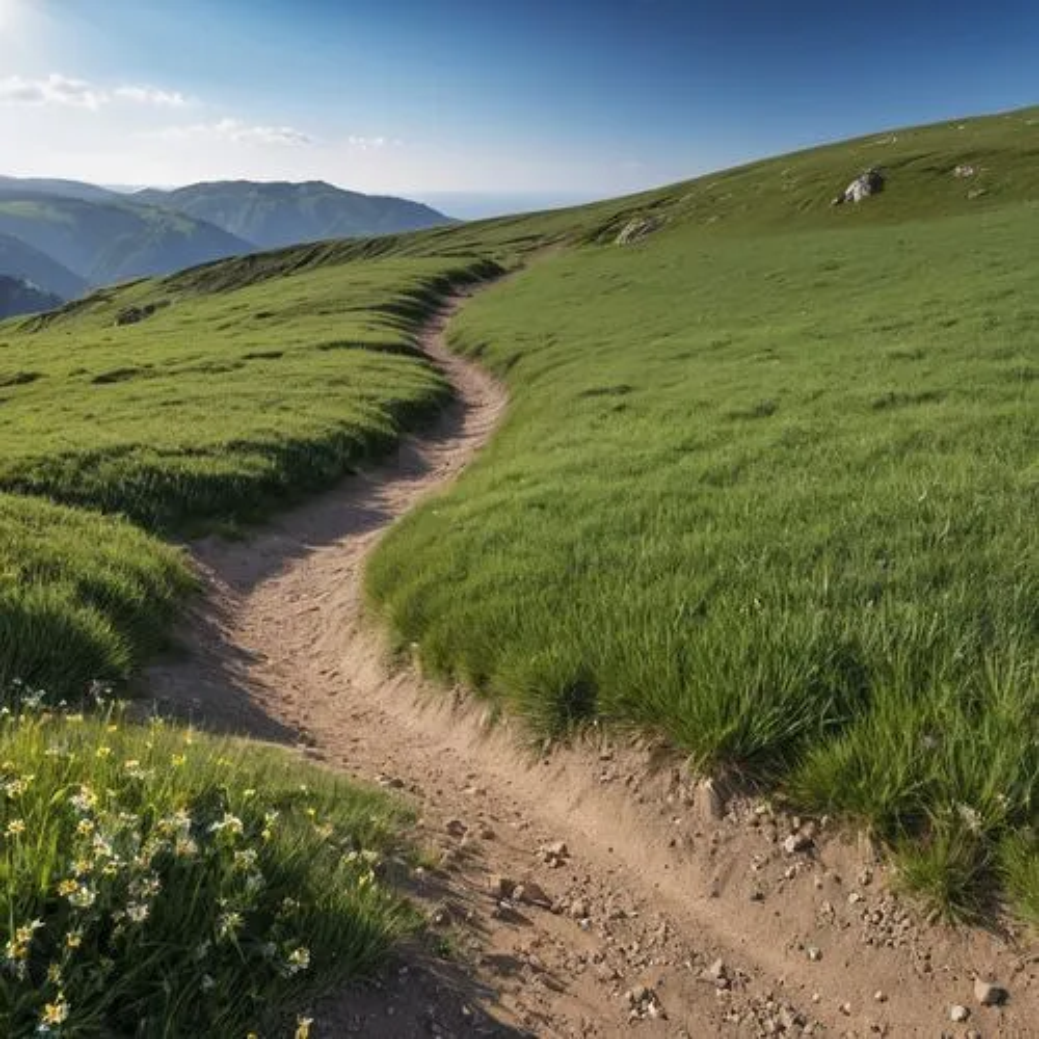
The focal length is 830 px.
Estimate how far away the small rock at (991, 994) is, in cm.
458.2
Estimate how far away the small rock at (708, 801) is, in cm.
611.7
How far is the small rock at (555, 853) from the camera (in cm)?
625.8
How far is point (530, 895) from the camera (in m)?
5.672
